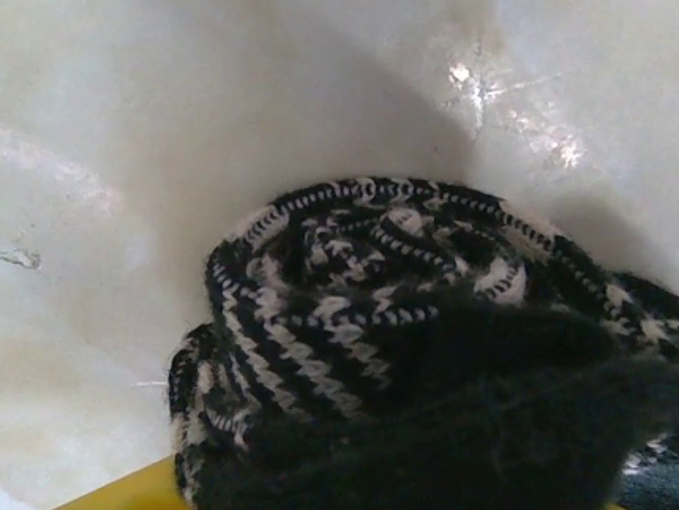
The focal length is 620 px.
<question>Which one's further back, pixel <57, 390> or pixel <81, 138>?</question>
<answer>pixel <57, 390></answer>
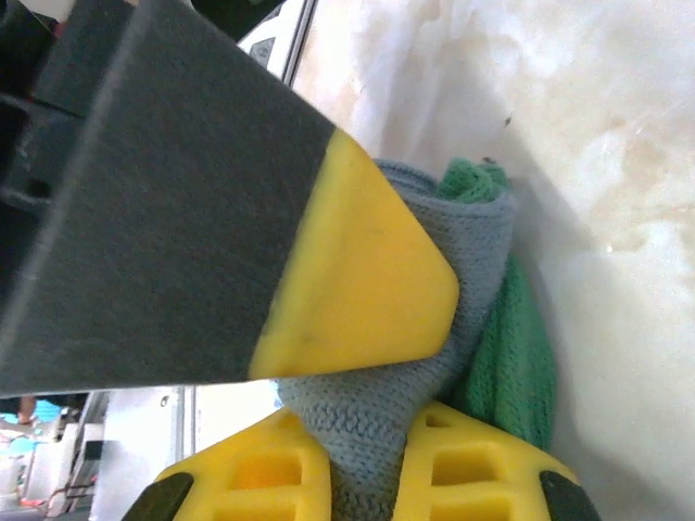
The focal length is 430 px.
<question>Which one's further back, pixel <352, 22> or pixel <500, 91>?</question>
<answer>pixel <352, 22></answer>
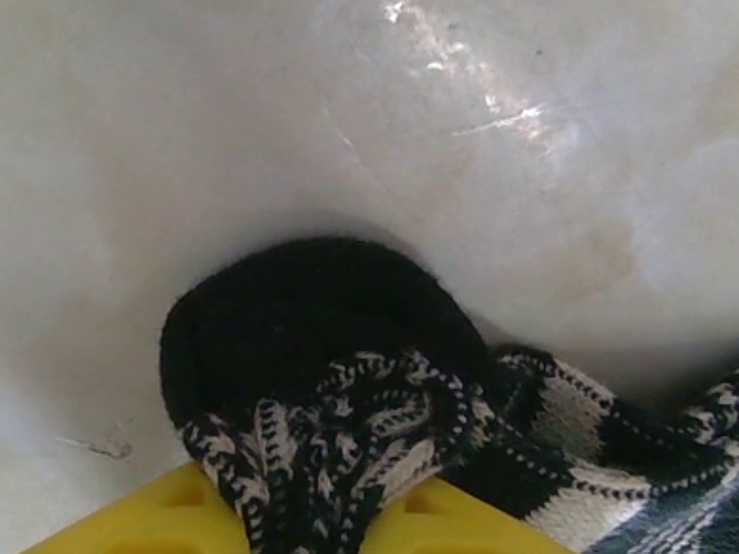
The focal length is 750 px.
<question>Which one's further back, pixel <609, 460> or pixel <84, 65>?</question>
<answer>pixel <609, 460></answer>
